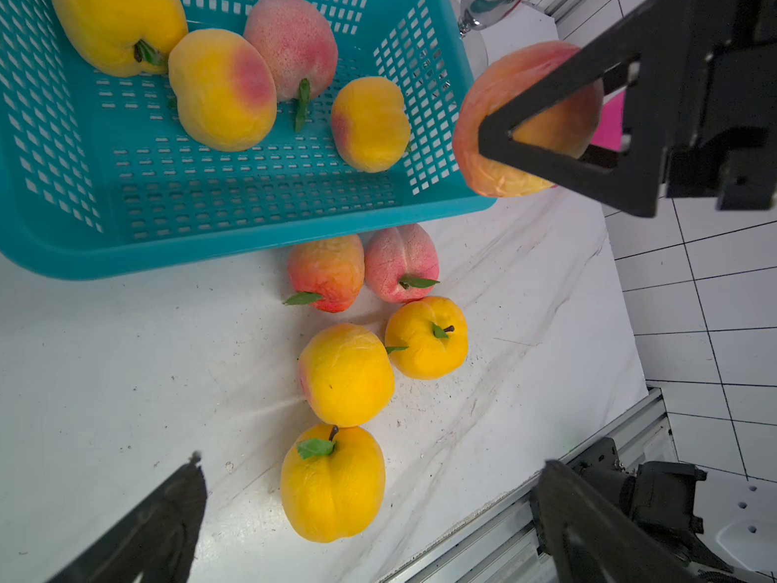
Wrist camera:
Prompt: Counting pixel columns from the left edge, does the pink-orange peach near (562, 130) come after the middle column? Format: JSON
Response: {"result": "yes"}

Prompt: Would an on-camera flash light the round yellow toy peach near (220, 78) less strongly than the pink-orange peach near (562, 130)? Format: JSON
Response: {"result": "yes"}

Prompt: The arm sets a ruler down so it separates the round yellow toy peach near (220, 78) from the pink-orange peach near (562, 130). Which side of the ruler is the pink-orange peach near (562, 130) on in the image, left or right? Format: JSON
Response: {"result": "right"}

Prompt: In photo terms, if a rope tied to the round yellow toy peach near (220, 78) is pulled rightwards, does the round yellow toy peach near (220, 78) move away from the centre or toward the centre? Format: JSON
Response: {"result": "toward the centre"}

